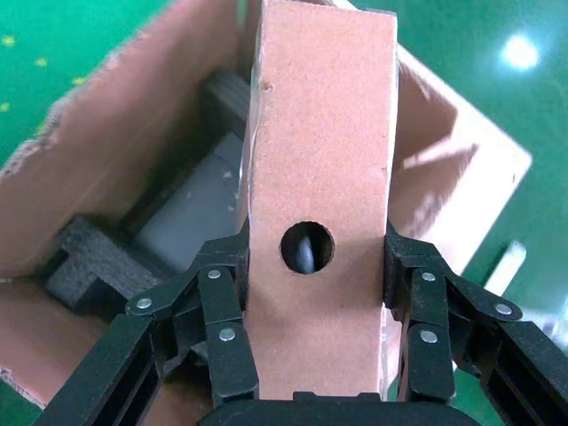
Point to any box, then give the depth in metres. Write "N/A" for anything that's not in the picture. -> (x=319, y=161), 0.135 metres
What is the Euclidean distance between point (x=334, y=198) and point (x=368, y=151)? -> 0.021 metres
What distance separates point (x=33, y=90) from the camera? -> 0.513 metres
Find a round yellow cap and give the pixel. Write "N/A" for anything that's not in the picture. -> N/A
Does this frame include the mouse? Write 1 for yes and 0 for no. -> 0
